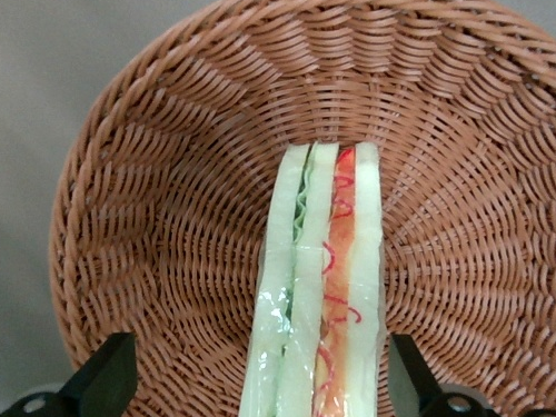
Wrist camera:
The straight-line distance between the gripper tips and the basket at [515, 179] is 16.1 cm.
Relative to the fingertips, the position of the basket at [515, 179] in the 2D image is higher.
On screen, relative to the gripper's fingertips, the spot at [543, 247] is higher.
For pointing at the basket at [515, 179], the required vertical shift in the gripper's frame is up.
